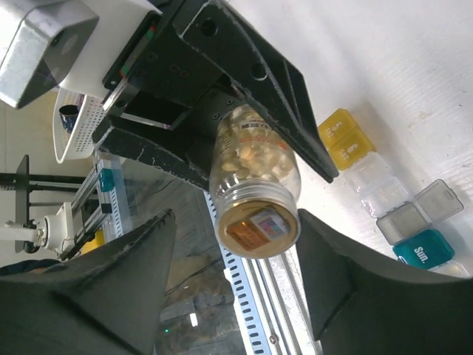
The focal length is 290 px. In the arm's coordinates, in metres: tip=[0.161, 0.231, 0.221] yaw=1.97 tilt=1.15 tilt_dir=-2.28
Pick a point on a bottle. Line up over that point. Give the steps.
Bottle: at (255, 177)
Where the gripper would land: (369, 208)
Offset right in the image ≈ 0.019 m, ignoring height (the point only appears left of the landing spot because of the viewpoint)
Offset up in the image ≈ 0.017 m
Image right, in the arm's axes = (cos(yaw), sin(yaw)) = (cos(1.97), sin(1.97)) = (-0.389, 0.921)
Image up, in the arm's axes = (-sin(yaw), cos(yaw)) = (-0.921, -0.389)
Move = offset right * image right + offset up * image up = 0.019 * (-0.389, 0.921) + 0.017 * (-0.921, -0.389) = (-0.023, 0.011) m
Target = tip + move = (0.161, 0.231) + (-0.023, 0.011) = (0.138, 0.242) m
Distance to move = sqrt((-0.023)^2 + 0.011^2) = 0.025 m
Lined up to begin with (within 0.02 m)? 0.025 >= 0.02, so no
